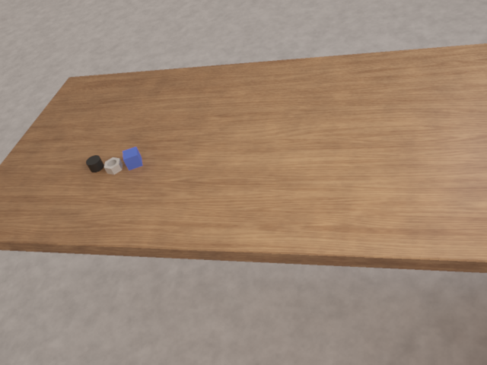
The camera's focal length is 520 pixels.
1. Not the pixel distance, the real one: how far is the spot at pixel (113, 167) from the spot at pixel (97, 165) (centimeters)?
4.4
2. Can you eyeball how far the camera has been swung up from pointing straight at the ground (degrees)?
48
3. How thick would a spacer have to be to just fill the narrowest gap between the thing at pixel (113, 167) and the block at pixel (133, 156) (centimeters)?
1.2
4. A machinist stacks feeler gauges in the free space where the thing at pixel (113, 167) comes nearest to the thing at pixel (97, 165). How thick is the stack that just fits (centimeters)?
1.2
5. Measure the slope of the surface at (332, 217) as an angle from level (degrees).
0
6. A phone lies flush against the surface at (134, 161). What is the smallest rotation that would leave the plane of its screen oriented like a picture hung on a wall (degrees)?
0
